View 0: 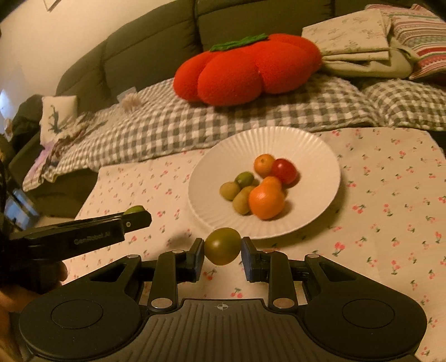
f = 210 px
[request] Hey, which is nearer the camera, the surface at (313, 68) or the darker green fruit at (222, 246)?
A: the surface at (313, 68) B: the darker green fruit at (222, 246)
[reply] B: the darker green fruit at (222, 246)
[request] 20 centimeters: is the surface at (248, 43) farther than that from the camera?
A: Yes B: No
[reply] A: Yes
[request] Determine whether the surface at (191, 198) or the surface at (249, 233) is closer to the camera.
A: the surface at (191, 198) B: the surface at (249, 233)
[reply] B: the surface at (249, 233)
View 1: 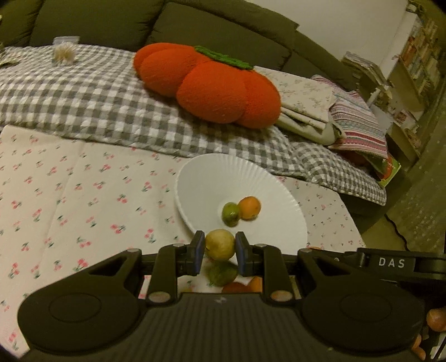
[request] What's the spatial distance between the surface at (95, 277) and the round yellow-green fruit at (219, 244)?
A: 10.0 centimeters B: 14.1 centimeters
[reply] A: 10.0 centimeters
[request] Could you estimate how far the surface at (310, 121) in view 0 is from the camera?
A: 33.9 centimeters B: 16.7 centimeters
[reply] A: 33.9 centimeters
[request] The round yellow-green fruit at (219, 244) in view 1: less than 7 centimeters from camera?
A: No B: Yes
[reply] A: No
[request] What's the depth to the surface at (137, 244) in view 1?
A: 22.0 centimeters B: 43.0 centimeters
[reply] A: 22.0 centimeters
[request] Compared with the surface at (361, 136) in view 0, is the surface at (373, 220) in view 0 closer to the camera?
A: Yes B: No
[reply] A: Yes
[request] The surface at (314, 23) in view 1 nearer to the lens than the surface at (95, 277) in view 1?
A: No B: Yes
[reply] A: No
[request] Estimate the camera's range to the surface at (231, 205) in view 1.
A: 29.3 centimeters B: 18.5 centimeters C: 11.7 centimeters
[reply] A: 29.3 centimeters
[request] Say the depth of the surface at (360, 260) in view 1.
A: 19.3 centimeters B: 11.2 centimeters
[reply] B: 11.2 centimeters
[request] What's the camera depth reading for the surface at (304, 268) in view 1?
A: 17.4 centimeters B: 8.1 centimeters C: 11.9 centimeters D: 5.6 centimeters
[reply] B: 8.1 centimeters
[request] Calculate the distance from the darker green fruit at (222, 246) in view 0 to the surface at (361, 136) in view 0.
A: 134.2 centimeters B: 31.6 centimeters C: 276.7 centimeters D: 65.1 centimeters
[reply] B: 31.6 centimeters
